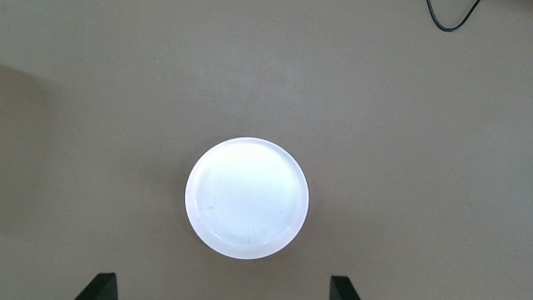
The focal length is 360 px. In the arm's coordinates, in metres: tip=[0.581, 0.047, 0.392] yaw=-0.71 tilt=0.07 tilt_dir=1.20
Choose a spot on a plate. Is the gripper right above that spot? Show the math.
Plate: at (247, 193)
Where the gripper would land: (248, 179)
Offset right in the picture ≈ -0.002 m
Offset up in the picture ≈ -0.021 m
Picture right, in the arm's axes = (cos(yaw), sin(yaw)) = (cos(-0.71), sin(-0.71)) = (0.758, -0.652)
Picture up, in the arm's axes = (-sin(yaw), cos(yaw)) = (0.652, 0.758)
Move = offset right * picture right + offset up * picture up = -0.002 * (0.758, -0.652) + (-0.021) * (0.652, 0.758) = (-0.015, -0.015) m
New position = tip + move = (0.581, 0.047) + (-0.015, -0.015) = (0.566, 0.032) m
Distance to move = sqrt((-0.015)^2 + (-0.015)^2) = 0.021 m
Lined up (within 0.02 m)? 0.021 >= 0.02, so no
